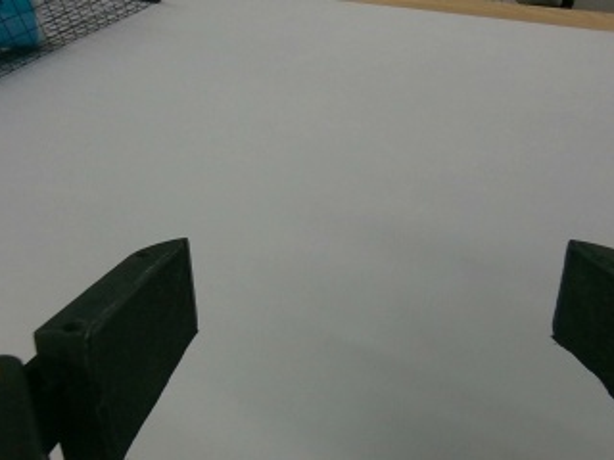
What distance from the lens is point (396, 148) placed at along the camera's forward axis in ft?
0.808

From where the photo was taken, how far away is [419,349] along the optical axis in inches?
6.29

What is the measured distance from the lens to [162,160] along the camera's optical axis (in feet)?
0.864

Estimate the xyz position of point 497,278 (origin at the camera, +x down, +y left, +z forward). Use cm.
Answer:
(2.1, -8.4, 17.7)

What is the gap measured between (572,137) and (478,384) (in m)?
0.171

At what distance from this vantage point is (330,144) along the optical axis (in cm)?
25.6

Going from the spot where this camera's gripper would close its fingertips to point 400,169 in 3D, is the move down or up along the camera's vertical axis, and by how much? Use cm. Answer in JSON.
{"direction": "up", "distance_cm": 4.1}

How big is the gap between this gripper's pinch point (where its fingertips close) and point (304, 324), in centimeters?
7.3

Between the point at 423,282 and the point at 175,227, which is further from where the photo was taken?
the point at 175,227

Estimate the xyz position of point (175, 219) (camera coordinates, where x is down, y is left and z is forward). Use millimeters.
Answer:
(-6, 69, 225)

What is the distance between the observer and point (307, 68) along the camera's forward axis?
326 mm

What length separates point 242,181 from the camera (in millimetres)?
242

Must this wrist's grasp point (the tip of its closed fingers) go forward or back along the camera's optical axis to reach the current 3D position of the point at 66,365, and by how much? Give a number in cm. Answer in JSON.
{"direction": "back", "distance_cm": 5.0}

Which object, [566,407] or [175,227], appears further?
[175,227]

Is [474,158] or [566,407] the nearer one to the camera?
[566,407]

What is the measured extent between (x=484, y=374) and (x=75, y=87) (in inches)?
14.06

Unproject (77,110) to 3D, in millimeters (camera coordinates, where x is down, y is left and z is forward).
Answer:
(-88, 168, 317)

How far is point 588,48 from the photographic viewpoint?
11.99 inches

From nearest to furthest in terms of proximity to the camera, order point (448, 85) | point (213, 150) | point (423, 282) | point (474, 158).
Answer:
1. point (423, 282)
2. point (474, 158)
3. point (213, 150)
4. point (448, 85)

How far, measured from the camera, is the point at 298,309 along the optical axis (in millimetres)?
179

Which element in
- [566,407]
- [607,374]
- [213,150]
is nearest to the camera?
[607,374]

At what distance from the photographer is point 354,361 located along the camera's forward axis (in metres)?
0.160

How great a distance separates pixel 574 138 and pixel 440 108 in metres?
0.083

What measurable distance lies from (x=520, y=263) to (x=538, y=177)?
0.207ft

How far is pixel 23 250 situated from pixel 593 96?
1.150 ft

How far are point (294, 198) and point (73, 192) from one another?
0.429ft

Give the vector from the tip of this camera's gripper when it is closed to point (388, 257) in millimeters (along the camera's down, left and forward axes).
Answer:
(6, -21, 81)
